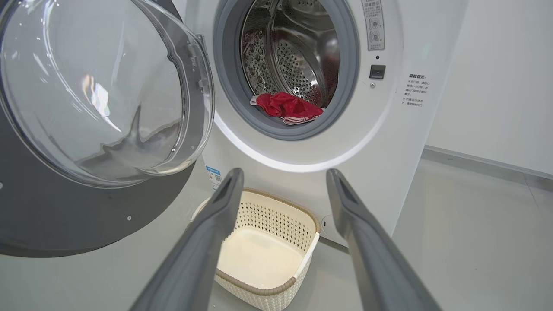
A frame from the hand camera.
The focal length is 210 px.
How far is it from pixel (303, 84) over to the drum seen at (298, 56), in mm? Tell me briefly. (Use 'missing' if it's out of view.)
The distance is about 92 millimeters.
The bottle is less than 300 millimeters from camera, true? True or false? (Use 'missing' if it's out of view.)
missing
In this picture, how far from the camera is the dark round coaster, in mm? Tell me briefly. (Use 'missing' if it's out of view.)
missing
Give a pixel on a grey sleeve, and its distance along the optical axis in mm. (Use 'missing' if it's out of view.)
missing
What is the depth value of the blue sticker, in mm? Tell me briefly. (Use 'missing' if it's out of view.)
I'd estimate 699 millimeters.
